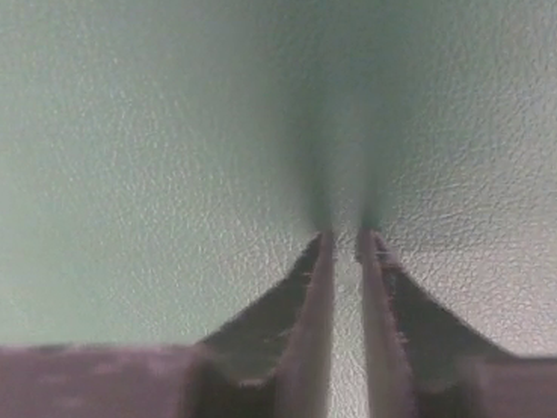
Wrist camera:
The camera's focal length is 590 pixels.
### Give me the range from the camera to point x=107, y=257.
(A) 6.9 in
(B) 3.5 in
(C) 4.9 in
A

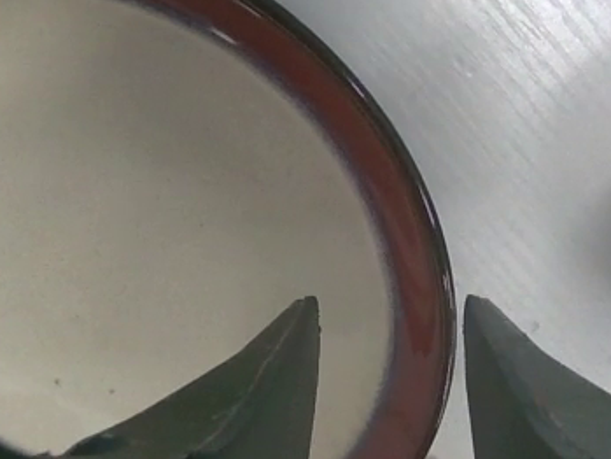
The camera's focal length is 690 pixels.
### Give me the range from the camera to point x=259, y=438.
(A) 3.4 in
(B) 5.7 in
A

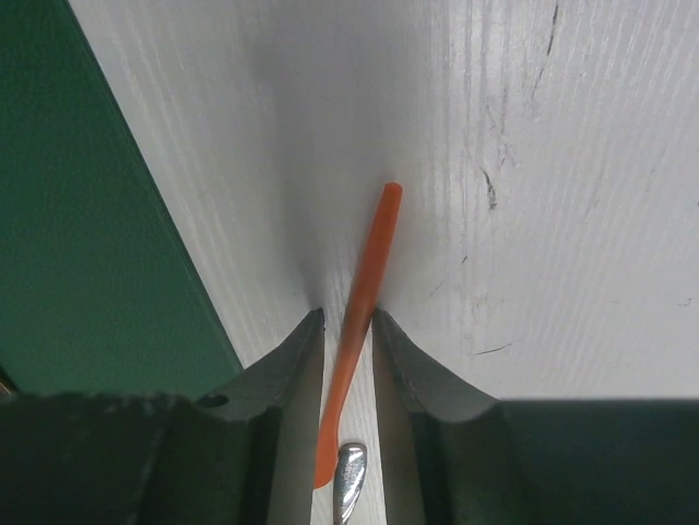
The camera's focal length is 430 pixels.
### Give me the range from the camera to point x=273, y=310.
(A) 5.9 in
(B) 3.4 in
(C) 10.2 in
A

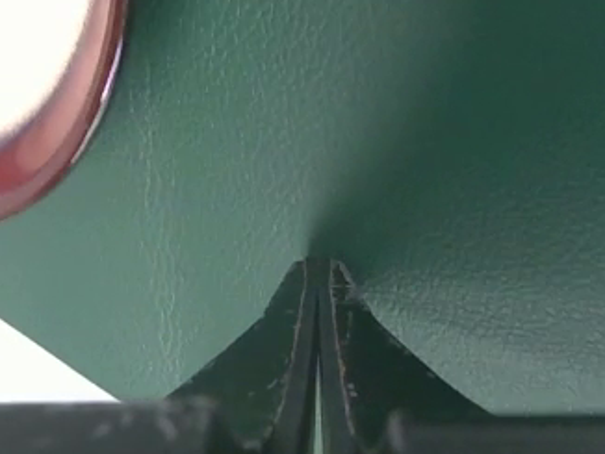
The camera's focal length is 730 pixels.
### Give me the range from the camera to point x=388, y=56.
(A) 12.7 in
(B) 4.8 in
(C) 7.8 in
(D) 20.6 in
B

